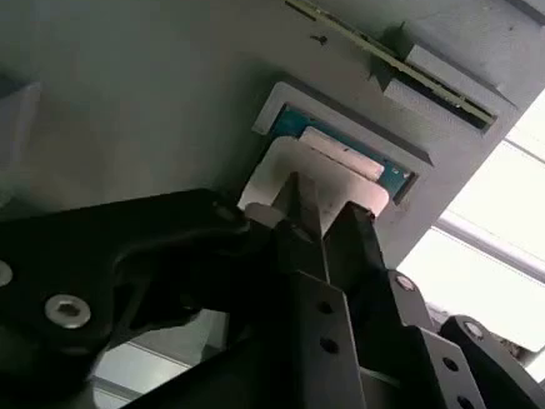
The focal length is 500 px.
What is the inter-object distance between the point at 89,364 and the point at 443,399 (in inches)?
2.22

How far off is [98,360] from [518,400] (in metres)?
0.082

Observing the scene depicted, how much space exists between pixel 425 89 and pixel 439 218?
0.065m

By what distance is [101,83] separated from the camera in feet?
0.541

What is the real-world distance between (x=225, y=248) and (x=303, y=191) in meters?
0.043

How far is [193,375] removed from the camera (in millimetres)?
76

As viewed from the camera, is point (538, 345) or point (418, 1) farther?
point (538, 345)

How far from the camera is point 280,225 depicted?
12.2 cm

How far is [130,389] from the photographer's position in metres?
0.246

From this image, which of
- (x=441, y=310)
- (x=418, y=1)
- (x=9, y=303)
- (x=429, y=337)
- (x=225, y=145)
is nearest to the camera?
(x=9, y=303)

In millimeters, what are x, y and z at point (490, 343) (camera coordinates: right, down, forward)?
(51, 33, 112)

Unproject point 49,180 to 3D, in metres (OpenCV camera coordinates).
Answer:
(-0.081, -0.008, 0.183)

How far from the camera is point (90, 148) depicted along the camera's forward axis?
176mm

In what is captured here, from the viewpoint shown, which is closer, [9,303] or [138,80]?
[9,303]

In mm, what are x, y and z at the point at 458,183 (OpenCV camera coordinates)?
(65, -7, 171)

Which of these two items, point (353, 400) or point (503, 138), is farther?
point (503, 138)

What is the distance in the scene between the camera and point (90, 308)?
73 millimetres

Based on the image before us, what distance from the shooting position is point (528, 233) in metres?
0.187

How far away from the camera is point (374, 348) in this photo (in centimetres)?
10.6

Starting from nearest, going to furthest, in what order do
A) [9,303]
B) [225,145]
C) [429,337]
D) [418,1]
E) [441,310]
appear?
[9,303]
[429,337]
[418,1]
[225,145]
[441,310]

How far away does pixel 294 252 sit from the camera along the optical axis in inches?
4.44

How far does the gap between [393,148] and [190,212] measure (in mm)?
76
